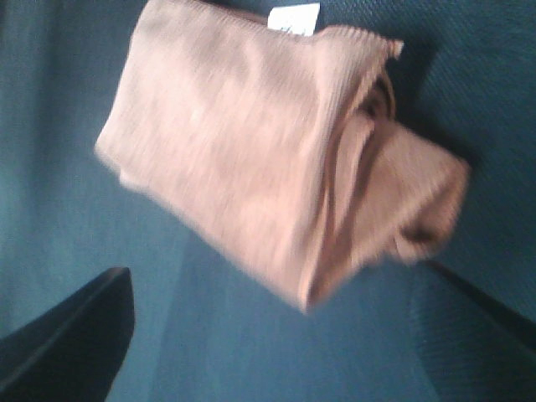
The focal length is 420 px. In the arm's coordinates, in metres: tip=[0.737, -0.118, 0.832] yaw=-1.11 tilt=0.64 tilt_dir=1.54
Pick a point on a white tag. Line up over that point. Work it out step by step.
White tag: pixel (295, 17)
Where the gripper would land: (366, 243)
Error right in the picture: about -0.037 m
Error up in the picture: about 0.106 m
Picture right, in the arm's axes = (cos(yaw), sin(yaw)) = (cos(-1.11), sin(-1.11)) = (0.445, -0.896)
Picture up, in the arm's axes = (-sin(yaw), cos(yaw)) = (0.896, 0.445)
Move = error right * picture right + error up * picture up = -0.037 * (0.445, -0.896) + 0.106 * (0.896, 0.445) = (0.079, 0.080) m
Goal = tip + move = (0.737, -0.118) + (0.079, 0.080) = (0.816, -0.038) m
Length of the move = sqrt(0.079^2 + 0.080^2) = 0.112 m
Lined up already (within 0.02 m)? 0.112 >= 0.02, so no
